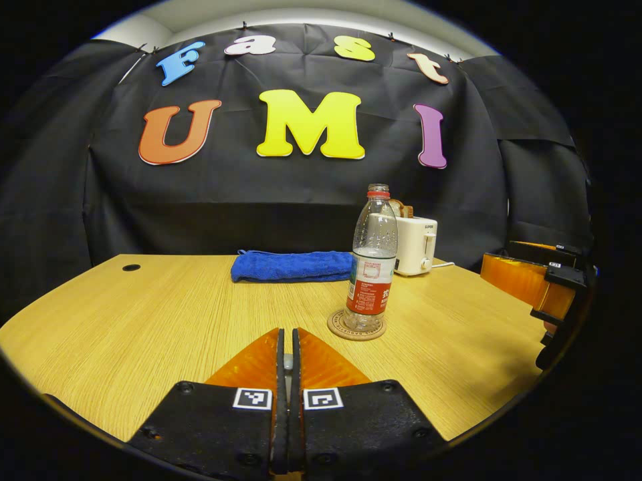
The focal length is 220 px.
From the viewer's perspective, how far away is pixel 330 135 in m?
0.59

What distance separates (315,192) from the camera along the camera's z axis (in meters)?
0.61

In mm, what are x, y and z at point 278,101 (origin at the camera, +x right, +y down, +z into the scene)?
(-116, -509, 545)

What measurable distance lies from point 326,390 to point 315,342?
0.188ft

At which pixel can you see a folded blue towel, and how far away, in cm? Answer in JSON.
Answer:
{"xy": [293, 266], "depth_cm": 46.5}

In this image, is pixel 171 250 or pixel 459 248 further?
pixel 459 248

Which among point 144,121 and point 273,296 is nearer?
point 273,296

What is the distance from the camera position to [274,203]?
590mm

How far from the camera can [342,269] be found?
46.9 centimetres

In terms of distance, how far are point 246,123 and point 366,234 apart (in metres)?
0.57

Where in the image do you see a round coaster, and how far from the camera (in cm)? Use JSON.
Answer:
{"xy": [356, 334], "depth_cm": 26.5}

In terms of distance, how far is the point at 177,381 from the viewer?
132 millimetres

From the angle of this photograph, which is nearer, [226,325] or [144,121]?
[226,325]

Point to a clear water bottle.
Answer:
[371, 260]

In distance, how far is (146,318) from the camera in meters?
0.22

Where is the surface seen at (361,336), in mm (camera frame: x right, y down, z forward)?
(59, 146, 260)

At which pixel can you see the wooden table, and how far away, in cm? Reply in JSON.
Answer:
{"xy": [146, 321], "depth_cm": 21.4}

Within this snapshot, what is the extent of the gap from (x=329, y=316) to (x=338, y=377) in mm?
234

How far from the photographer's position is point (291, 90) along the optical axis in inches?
21.38

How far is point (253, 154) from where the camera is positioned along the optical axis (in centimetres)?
56.2

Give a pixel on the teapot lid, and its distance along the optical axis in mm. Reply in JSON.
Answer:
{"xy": [287, 364], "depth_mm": 97}

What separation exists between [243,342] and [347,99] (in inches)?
31.24
